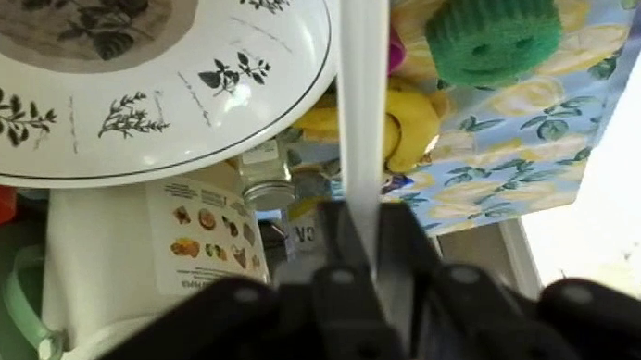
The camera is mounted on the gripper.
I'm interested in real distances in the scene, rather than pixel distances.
Distance from the spot at pixel (454, 27) to the spot at pixel (171, 291)?
about 12.1in
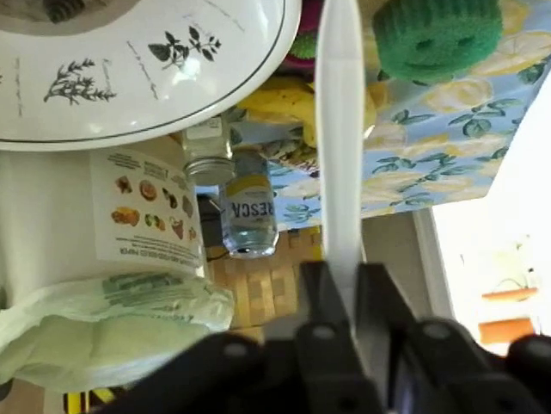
Distance from the spot at pixel (469, 162) to the spot at pixel (228, 33)?
about 22.9in
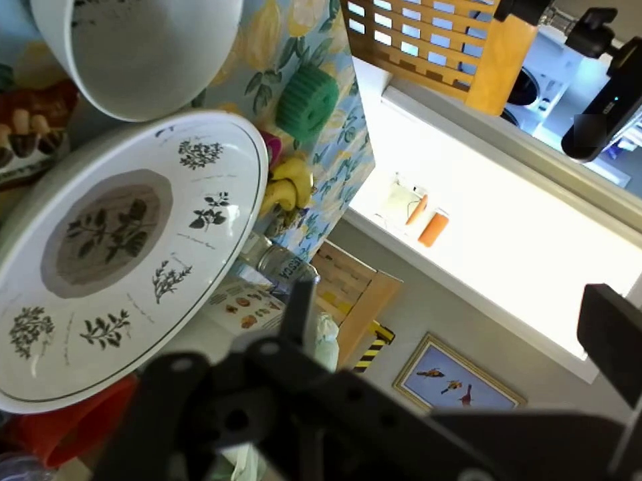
Distance from the spot at pixel (112, 364) to the spot at pixel (548, 272)?
about 127.9in
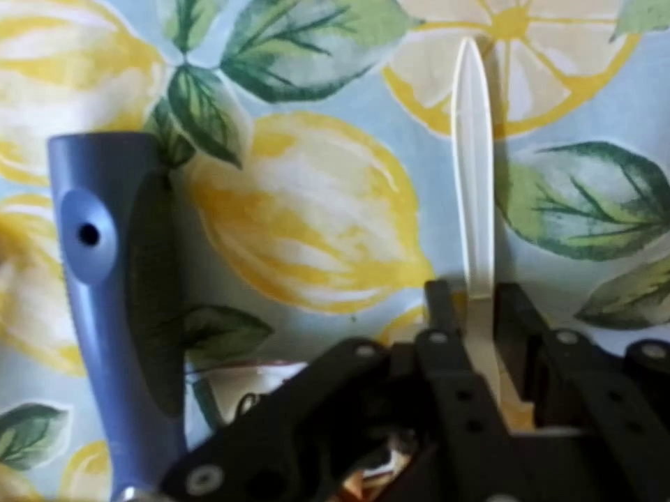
Distance from the spot at pixel (545, 132) to the spot at pixel (89, 251)?
about 5.6in
